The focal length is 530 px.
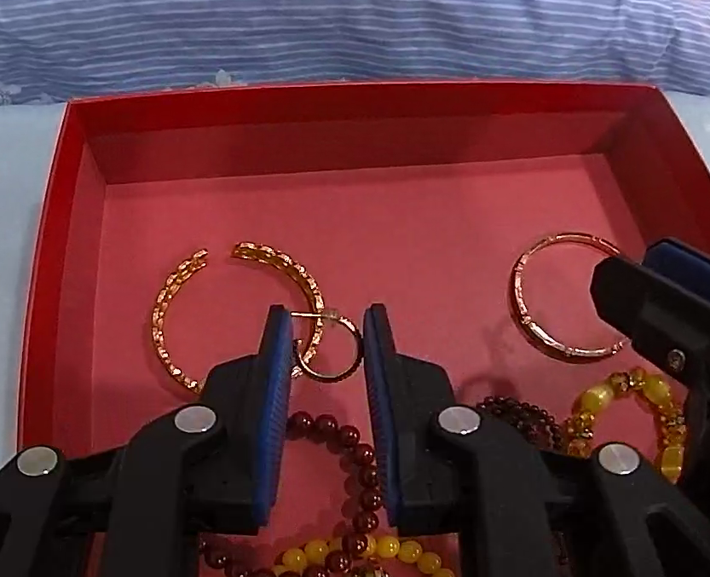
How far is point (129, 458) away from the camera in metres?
0.071

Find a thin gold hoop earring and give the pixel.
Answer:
[329, 350]

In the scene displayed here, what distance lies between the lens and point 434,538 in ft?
0.506

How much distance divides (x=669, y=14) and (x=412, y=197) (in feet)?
0.734

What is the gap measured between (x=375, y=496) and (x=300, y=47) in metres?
0.209

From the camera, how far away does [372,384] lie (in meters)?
0.100

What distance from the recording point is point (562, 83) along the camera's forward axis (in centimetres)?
17.9

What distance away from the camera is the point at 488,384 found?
17.9 cm

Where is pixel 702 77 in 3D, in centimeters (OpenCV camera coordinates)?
(23.8, -12.6, 27.5)

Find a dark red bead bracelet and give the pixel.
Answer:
(365,470)

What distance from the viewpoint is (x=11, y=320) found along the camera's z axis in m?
0.165

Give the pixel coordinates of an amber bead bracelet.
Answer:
[632, 396]

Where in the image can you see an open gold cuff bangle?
(172, 311)

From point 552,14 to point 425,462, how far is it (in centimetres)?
25.8

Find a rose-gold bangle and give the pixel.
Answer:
(532, 326)

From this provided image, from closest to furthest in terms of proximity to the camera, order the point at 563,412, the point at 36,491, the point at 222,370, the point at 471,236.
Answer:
the point at 36,491
the point at 222,370
the point at 563,412
the point at 471,236

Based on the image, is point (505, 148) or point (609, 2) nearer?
point (505, 148)

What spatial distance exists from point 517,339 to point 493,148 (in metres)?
0.080

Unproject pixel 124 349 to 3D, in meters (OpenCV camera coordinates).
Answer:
(-0.078, 0.024, 0.168)

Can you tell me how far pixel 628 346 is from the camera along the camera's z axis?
0.190 meters

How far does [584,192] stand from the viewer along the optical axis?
0.217m

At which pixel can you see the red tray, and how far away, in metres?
[43,269], 0.130 metres
